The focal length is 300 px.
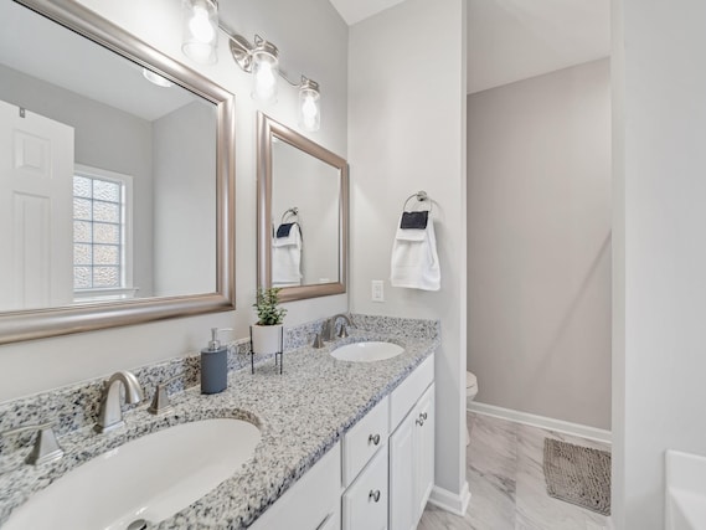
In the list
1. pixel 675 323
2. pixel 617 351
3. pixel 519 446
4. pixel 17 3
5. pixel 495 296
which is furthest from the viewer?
pixel 495 296

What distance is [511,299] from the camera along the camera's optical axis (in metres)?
2.35

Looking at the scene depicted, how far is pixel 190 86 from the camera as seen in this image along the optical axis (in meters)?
1.02

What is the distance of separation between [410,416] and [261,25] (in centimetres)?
177

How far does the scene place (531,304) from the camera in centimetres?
227

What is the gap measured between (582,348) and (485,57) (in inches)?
88.5

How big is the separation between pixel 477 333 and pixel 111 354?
7.93 ft

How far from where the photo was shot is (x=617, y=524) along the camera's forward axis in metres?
1.12

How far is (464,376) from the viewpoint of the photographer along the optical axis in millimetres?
1583

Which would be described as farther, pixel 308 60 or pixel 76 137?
pixel 308 60

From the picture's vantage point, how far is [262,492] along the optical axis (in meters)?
0.54

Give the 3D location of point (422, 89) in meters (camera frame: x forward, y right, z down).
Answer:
(1.62, 0.39, -0.97)

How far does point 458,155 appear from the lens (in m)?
1.52

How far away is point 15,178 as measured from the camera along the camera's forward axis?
703 mm

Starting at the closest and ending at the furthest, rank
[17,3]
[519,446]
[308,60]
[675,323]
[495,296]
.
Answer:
1. [17,3]
2. [675,323]
3. [308,60]
4. [519,446]
5. [495,296]

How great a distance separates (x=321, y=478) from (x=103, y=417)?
0.54 m

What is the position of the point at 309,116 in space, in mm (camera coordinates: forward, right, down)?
(1456, -204, -726)

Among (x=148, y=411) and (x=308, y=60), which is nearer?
(x=148, y=411)

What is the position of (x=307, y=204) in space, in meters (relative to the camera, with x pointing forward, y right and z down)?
(1.57, -0.23, -0.32)

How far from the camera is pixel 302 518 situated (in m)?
0.65

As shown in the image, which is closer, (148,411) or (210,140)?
(148,411)

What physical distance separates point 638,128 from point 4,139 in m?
1.78

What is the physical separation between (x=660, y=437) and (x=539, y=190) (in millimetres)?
1787
